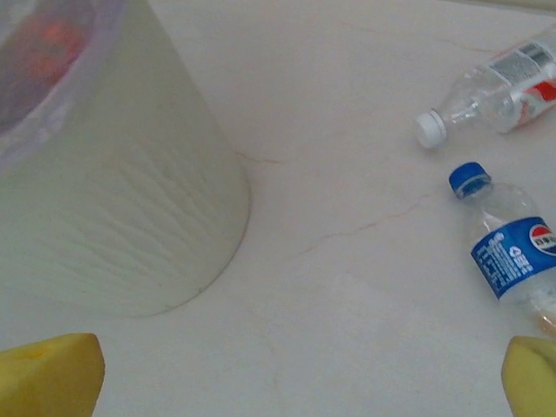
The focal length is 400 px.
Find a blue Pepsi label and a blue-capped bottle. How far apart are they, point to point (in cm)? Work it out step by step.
Blue Pepsi label: at (521, 249), depth ≈ 28.0 cm
Blue-capped bottle: at (535, 279), depth ≈ 26.9 cm
Difference in the image plane ≈ 2.0 cm
Depth difference = 28.0 - 26.9 = 1.1 cm
Straight-line distance = sqrt(difference in the image plane^2 + depth difference^2) = sqrt(2.0^2 + 1.1^2) = 2.3 cm
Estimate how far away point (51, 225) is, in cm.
23.4
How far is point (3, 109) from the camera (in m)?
0.176
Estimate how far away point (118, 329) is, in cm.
40.4
